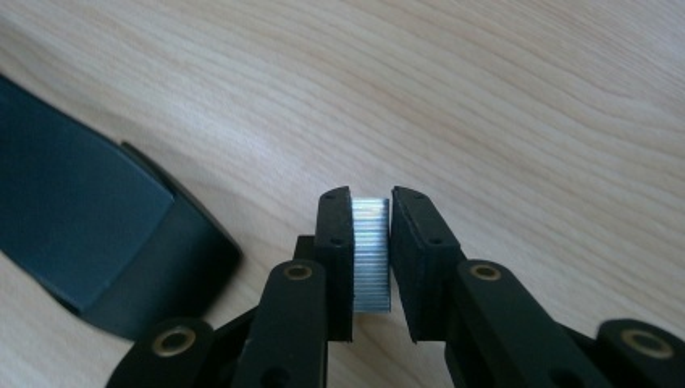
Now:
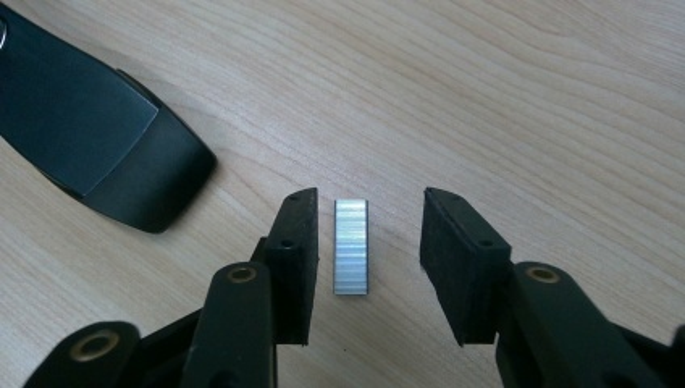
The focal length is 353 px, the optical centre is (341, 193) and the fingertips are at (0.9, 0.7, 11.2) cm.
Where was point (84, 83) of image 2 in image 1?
[83, 164]
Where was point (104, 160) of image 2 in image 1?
[108, 262]
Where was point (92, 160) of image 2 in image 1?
[94, 262]
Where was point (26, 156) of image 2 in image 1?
[20, 263]
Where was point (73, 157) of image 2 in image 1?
[72, 260]
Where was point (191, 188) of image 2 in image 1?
[213, 289]
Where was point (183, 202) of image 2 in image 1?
[204, 302]
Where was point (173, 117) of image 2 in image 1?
[190, 204]
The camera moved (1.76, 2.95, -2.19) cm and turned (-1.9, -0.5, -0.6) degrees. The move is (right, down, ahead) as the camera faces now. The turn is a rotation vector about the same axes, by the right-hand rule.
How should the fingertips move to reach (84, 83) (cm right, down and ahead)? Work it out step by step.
Match in image 1: (83, 164)
Lens distortion: small
With the camera's turn undone = (83, 164) rotated by (1.9, 0.5, 0.6) degrees = (87, 150)
Parallax in y = 150 - 83 = 67 px
Pixels from centre = 150 - 193 = -43 px
Depth = (focal length * move down - pixels from centre * move ahead) / parallax = (353 * 2.95 - (-43) * (-2.19)) / 67 = (1041.35 - 94.17) / 67 = 947.18 / 67 = 14.1 cm
Right of the camera ~ -10.4 cm
Down from the camera ~ -4.5 cm
From the fingertips = (right, down, depth) - fingertips = (-10.4, -4.5, 14.1) - (0.9, 0.7, 11.2) = (-11.3, -5.2, 2.9) cm
Between the fingers? no
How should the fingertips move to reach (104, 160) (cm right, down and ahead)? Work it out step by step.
Match in image 1: (108, 262)
Lens distortion: small
With the camera's turn undone = (108, 262) rotated by (1.9, 0.5, 0.6) degrees = (113, 247)
Parallax in y = 247 - 160 = 87 px
Pixels from centre = 247 - 193 = 54 px
Depth = (focal length * move down - pixels from centre * move ahead) / parallax = (353 * 2.95 - 54 * (-2.19)) / 87 = (1041.35 - (-118.26)) / 87 = 1159.61 / 87 = 13.3 cm
Right of the camera ~ -9.1 cm
Down from the camera ~ -1.3 cm
From the fingertips = (right, down, depth) - fingertips = (-9.1, -1.3, 13.3) - (0.9, 0.7, 11.2) = (-10.0, -2.0, 2.1) cm
Between the fingers? no
